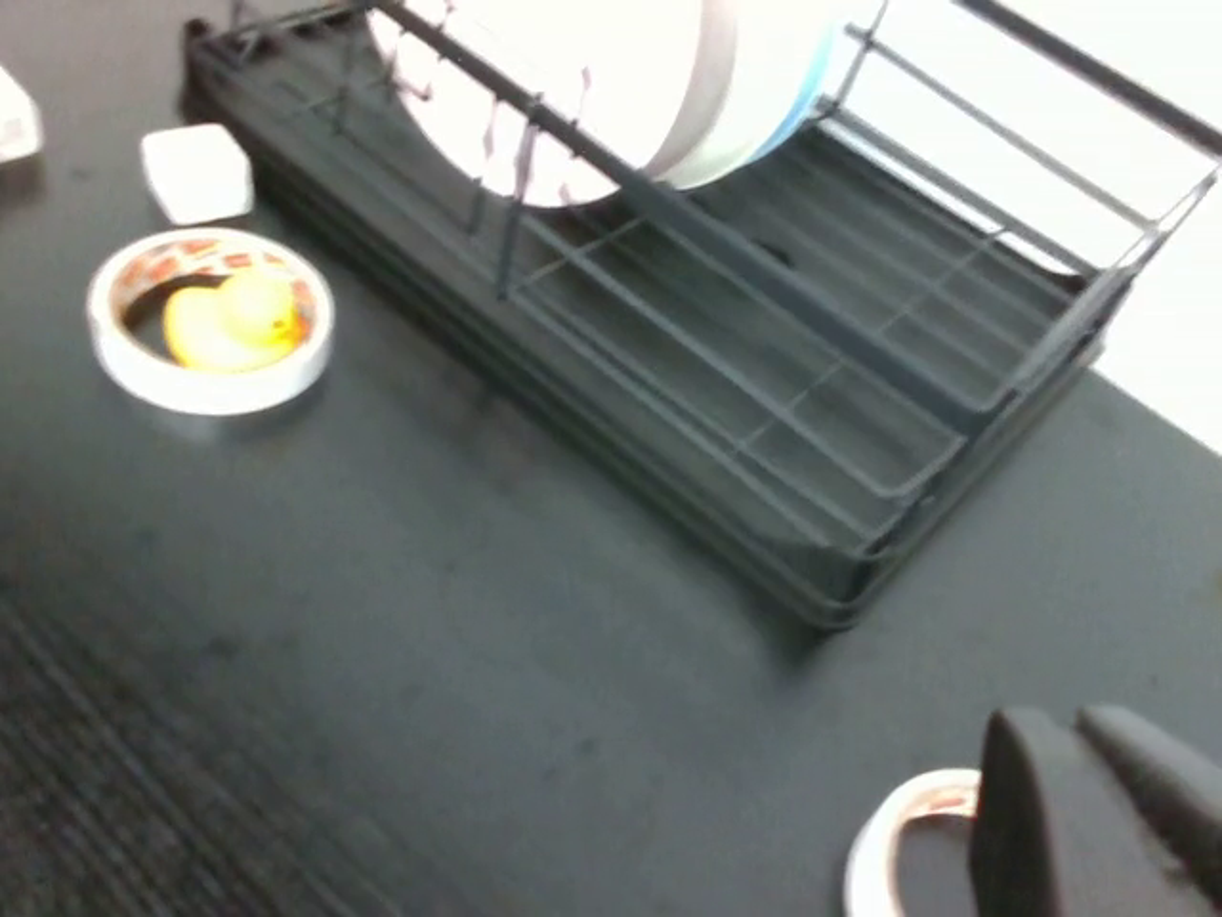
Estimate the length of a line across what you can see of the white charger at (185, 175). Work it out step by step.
Real size ≈ 4.5 cm
Opposite edges: (147, 183), (249, 164)
Apparent size = √((249 - 147)² + (183 - 164)²) = 104 px
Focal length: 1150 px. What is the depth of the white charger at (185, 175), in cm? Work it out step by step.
Depth = focal length × real size / apparent size = 1150 × 4.5 / 104 = 49.8 cm
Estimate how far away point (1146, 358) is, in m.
0.647
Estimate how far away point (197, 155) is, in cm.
52.3
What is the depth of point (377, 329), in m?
0.518
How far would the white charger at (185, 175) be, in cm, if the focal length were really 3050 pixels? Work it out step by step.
Depth = focal length × real size / apparent size = 3050 × 4.5 / 104 = 132.0 cm
